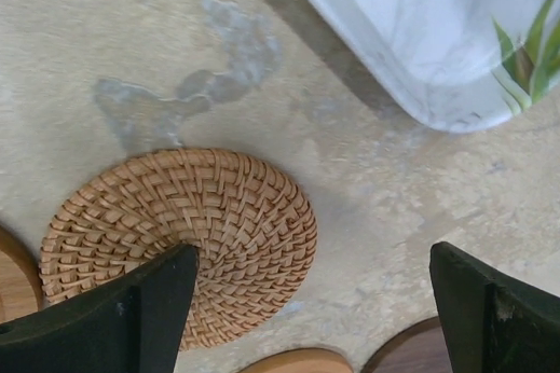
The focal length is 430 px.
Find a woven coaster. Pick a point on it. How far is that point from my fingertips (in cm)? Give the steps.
Where the fingertips would meet: pixel (311, 250), depth ≈ 15.0 cm
Woven coaster: pixel (222, 202), depth ≈ 14.4 cm
Ahead = object depth − fingertip depth = 14.4 − 15.0 = -0.6 cm
Right of the fingertips ≈ -3.0 cm
Down from the fingertips ≈ -1.7 cm
Distance = √(ahead² + right² + down²) = √((-0.6)² + (-3.0)² + (-1.7)²) = 3.5 cm
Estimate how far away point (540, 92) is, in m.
0.153
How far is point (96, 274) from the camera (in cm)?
14.2
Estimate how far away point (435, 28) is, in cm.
13.9
